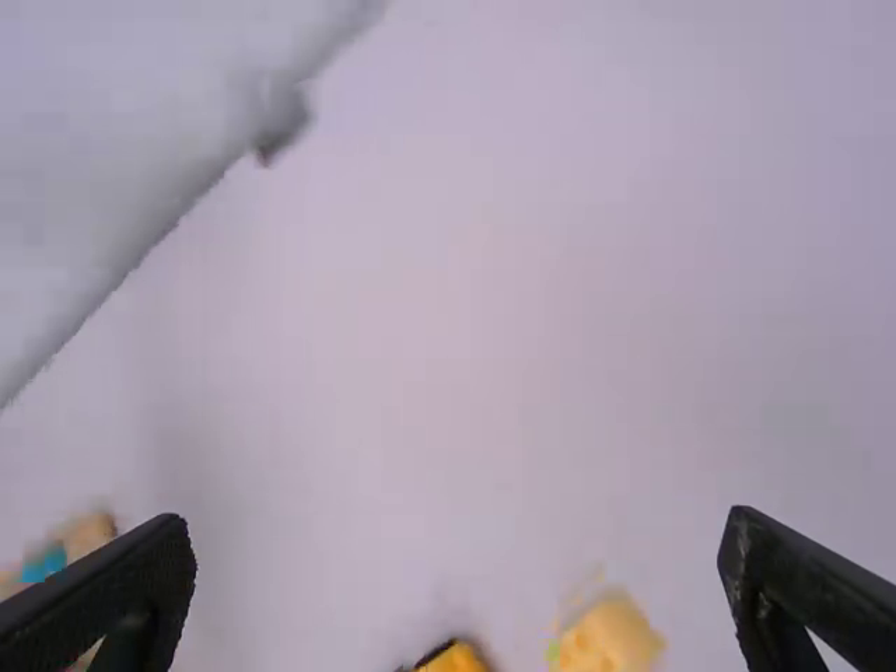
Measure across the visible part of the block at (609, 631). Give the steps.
Actual size ~ 5.0 cm
Opposite edges: (559, 631), (657, 631)
Apparent size = 657 - 559 = 98 px
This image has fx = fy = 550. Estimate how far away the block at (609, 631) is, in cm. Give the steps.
Distance from the camera = focal length * actual size / apparent size = 550 * 5.0 / 98 = 28.1 cm
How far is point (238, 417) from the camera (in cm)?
43.8
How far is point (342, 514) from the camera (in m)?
0.37
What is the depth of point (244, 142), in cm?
47.0
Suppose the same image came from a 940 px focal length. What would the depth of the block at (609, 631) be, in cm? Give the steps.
Distance from the camera = focal length * actual size / apparent size = 940 * 5.0 / 98 = 48.0 cm
